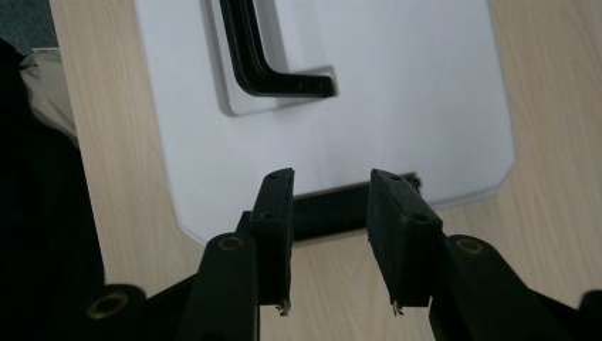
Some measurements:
Along the camera's viewing axis, the spot at (337, 277) is 29.6 cm out.
The depth of the spot at (90, 148) is 29.8 cm.
From where the picture was taken, the spot at (20, 269) is about 33.3 cm away.
Along the camera's viewing axis, the spot at (419, 218) is 7.5 cm out.
Between the spot at (75, 141) and the spot at (337, 277), the distance is 34.1 cm.
Measured from the camera, the closer of the spot at (75, 141) and the spot at (344, 112) is the spot at (344, 112).
